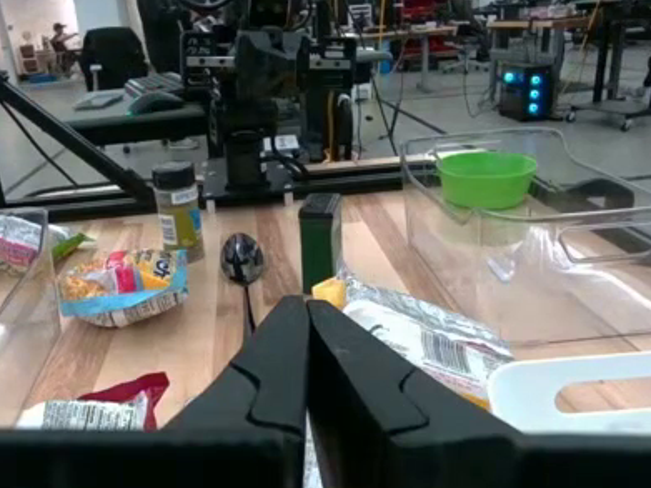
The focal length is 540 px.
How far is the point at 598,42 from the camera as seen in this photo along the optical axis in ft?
14.965

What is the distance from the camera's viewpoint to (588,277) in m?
0.415

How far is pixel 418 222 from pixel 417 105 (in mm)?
4552

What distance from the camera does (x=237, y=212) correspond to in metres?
0.724

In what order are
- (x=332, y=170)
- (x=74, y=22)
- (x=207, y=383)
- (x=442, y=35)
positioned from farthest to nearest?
(x=442, y=35) > (x=74, y=22) > (x=332, y=170) > (x=207, y=383)

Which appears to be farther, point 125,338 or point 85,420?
point 125,338

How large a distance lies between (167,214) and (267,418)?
0.535 meters

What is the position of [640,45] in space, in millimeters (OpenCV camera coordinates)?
(2544, -1622, 4732)

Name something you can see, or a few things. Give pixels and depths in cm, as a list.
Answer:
- packets (420,337): 33.0 cm

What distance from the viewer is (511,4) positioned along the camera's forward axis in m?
4.649

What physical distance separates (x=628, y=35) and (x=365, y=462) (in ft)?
17.408

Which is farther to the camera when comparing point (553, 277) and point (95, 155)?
point (95, 155)

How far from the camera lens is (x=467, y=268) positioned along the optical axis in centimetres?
44.8

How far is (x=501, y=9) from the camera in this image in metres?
4.659

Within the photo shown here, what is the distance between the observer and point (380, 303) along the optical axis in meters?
0.346

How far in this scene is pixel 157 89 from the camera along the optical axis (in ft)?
4.170

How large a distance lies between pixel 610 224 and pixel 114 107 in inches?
46.89

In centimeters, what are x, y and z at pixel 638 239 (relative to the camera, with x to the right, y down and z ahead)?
(21.3, -0.4, 40.2)
